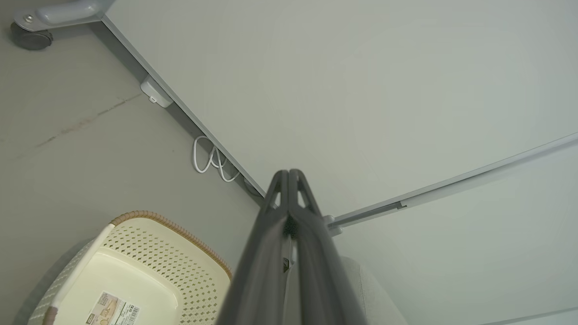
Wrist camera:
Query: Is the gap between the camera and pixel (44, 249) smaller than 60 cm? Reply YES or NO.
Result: YES
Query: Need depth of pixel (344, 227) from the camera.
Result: Roughly 96.0 cm from the viewpoint.
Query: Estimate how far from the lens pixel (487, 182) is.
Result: The depth is 75.8 cm.
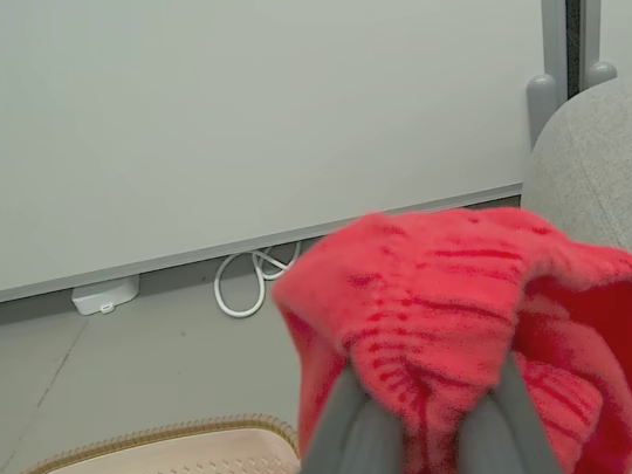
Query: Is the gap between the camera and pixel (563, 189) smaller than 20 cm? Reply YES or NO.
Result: NO
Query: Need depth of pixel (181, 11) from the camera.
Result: Roughly 68.2 cm from the viewpoint.
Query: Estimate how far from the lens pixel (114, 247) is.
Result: The depth is 89.1 cm.
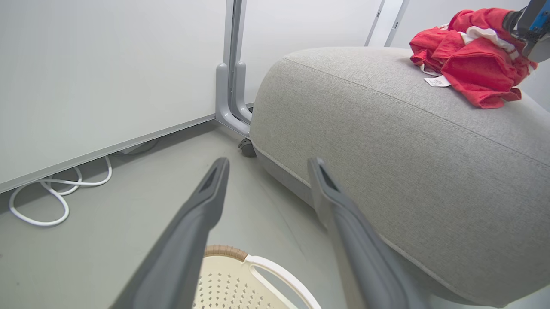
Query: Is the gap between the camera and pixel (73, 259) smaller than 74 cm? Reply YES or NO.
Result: YES
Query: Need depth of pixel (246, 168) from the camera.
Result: Roughly 61.9 cm from the viewpoint.
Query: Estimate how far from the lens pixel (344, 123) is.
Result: The depth is 34.0 cm.
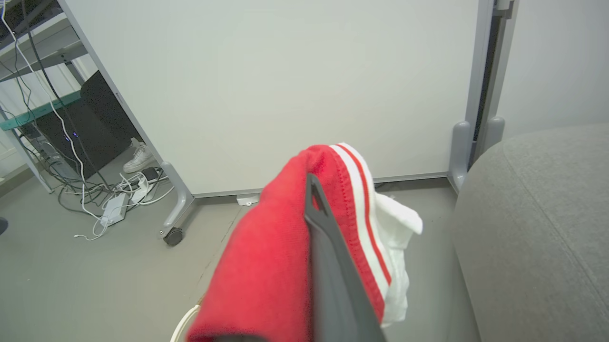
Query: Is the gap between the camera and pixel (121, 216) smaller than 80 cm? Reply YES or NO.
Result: NO
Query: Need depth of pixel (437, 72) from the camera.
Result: Roughly 52.7 cm from the viewpoint.
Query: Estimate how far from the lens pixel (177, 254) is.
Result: The depth is 77.8 cm.
